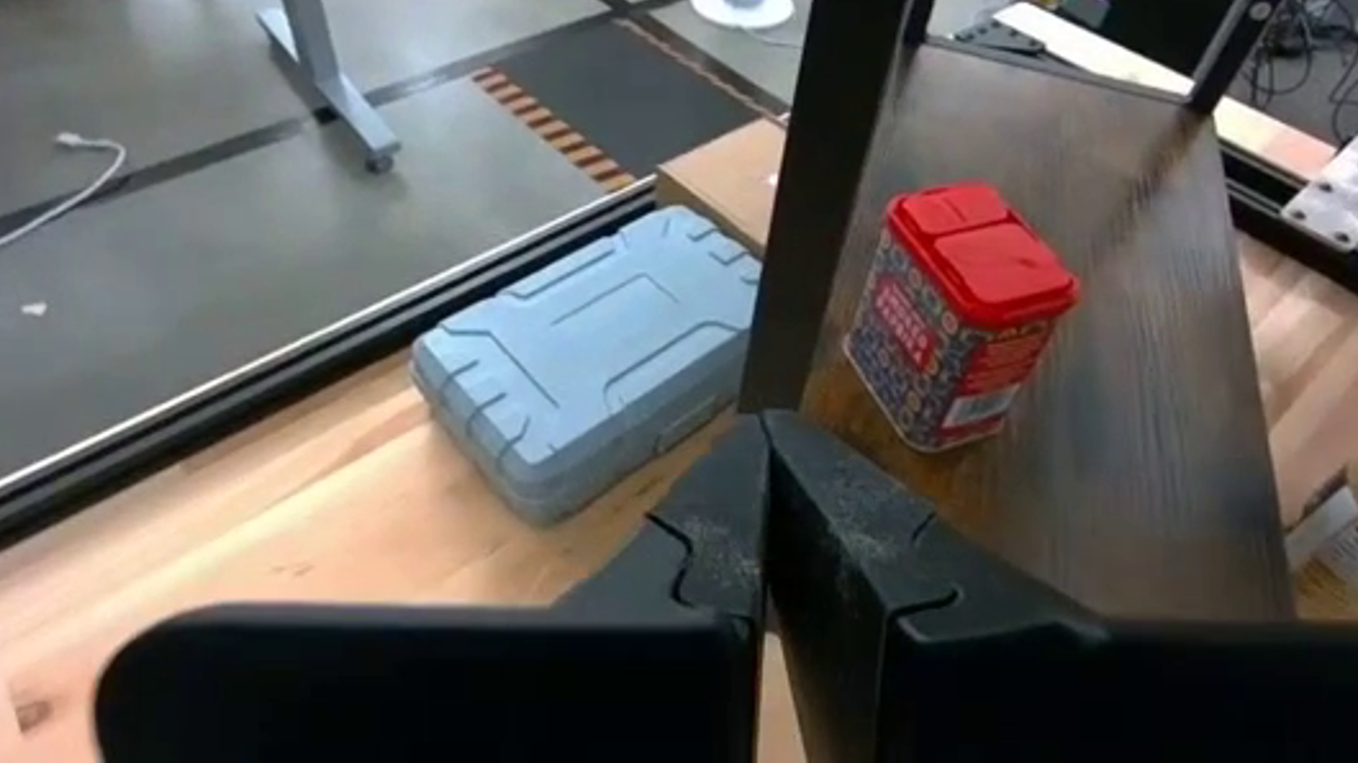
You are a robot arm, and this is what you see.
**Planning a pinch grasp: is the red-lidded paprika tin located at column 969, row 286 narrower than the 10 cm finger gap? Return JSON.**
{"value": true}

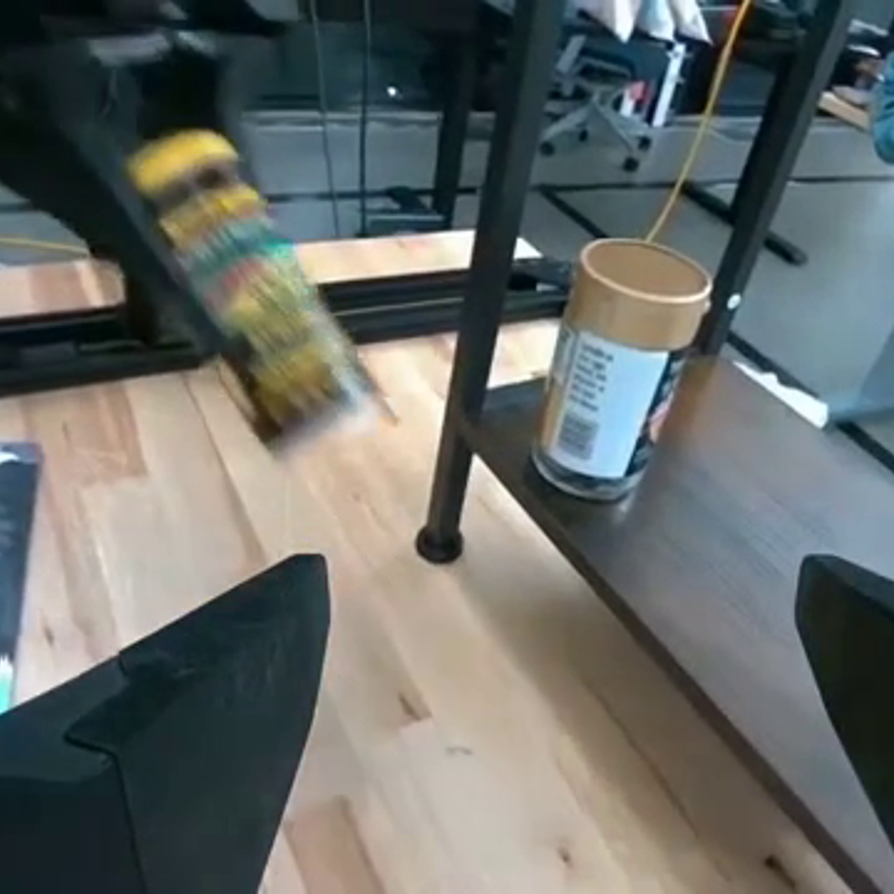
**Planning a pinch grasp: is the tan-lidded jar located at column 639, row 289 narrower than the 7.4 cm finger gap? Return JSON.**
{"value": true}

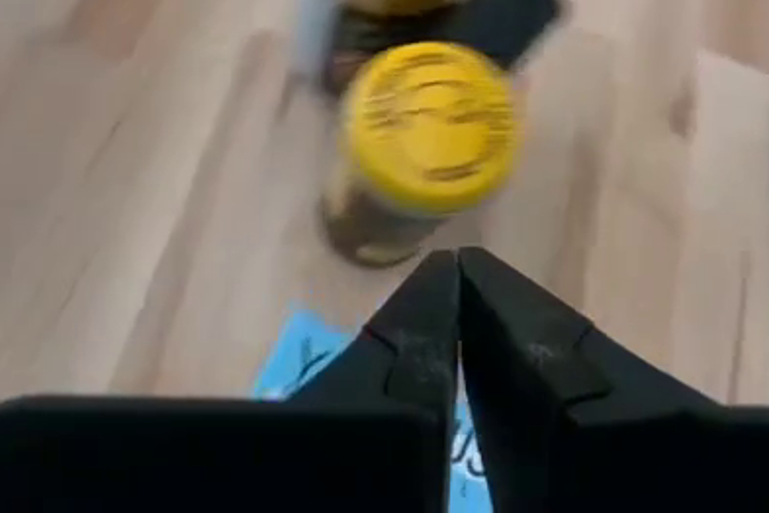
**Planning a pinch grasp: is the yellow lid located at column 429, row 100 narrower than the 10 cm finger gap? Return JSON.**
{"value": true}

